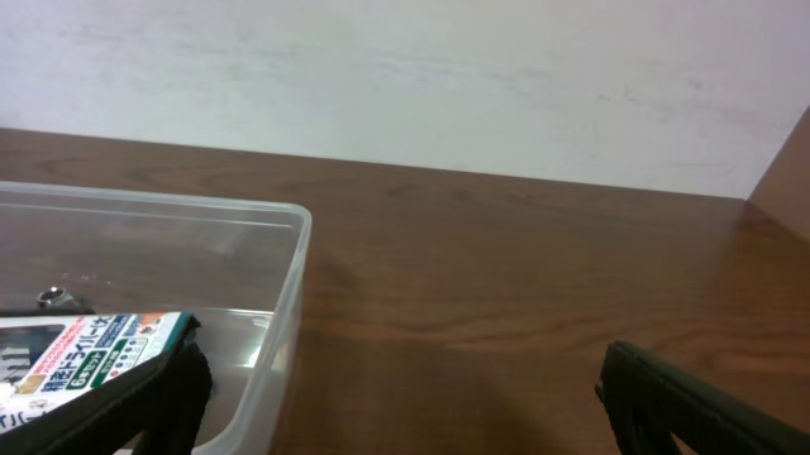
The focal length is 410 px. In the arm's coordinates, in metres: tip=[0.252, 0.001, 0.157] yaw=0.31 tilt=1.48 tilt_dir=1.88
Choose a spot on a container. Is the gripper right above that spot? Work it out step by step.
Container: at (147, 252)
Going straight down, the gripper lands: below the picture
Offset right in the picture ~ -0.185 m
Offset up in the picture ~ 0.189 m
Picture right, in the arm's axes = (cos(yaw), sin(yaw)) = (cos(0.31), sin(0.31)) = (0.952, 0.305)
Picture up, in the arm's axes = (-sin(yaw), cos(yaw)) = (-0.305, 0.952)
Move = offset right * picture right + offset up * picture up = -0.185 * (0.952, 0.305) + 0.189 * (-0.305, 0.952) = (-0.234, 0.124) m
Goal = tip + move = (0.252, 0.001) + (-0.234, 0.124) = (0.018, 0.125) m
Distance to move = sqrt((-0.234)**2 + 0.124**2) = 0.265 m
Lined up (within 0.02 m)? 0.265 >= 0.02, so no
